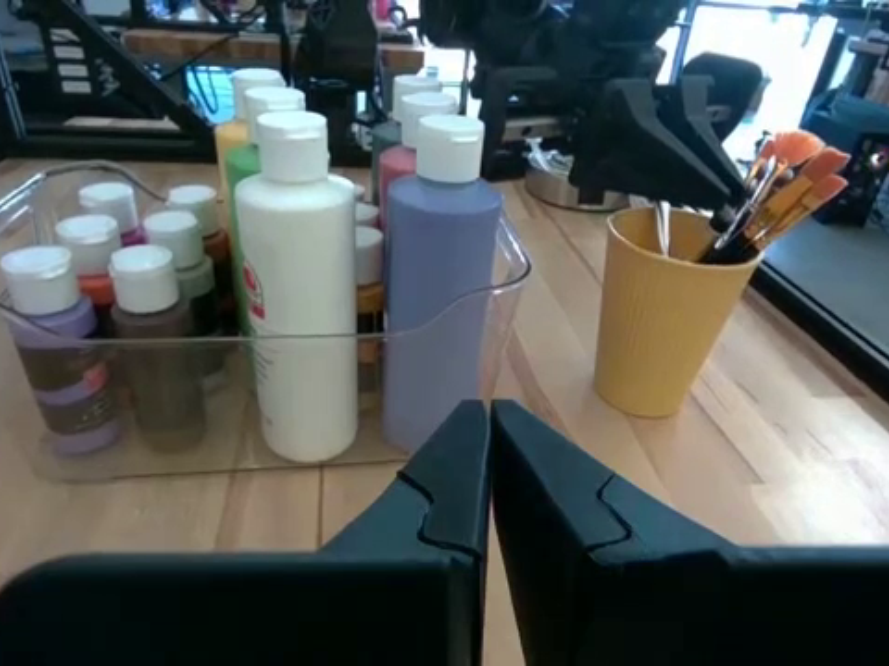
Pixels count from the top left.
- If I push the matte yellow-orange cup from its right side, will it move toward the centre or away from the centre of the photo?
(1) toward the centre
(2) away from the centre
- 1
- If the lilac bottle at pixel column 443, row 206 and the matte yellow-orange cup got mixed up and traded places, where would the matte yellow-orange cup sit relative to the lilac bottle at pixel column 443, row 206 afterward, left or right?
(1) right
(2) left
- 2
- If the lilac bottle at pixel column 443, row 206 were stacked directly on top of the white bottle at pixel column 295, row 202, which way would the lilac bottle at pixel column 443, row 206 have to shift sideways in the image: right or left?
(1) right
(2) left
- 2
